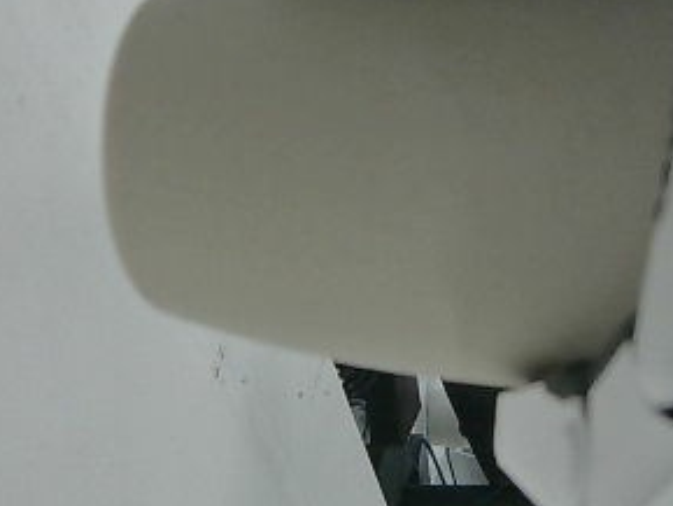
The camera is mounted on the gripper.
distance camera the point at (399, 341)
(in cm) 12.4 centimetres.
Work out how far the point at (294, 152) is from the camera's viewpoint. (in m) Approximately 0.123 metres.
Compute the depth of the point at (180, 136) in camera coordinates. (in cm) Depth: 13.2 centimetres.
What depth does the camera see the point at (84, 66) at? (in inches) It's roughly 20.3 inches from the lens.
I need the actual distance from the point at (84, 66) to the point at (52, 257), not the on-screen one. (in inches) The distance is about 3.6 inches.
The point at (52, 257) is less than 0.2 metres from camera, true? Nope
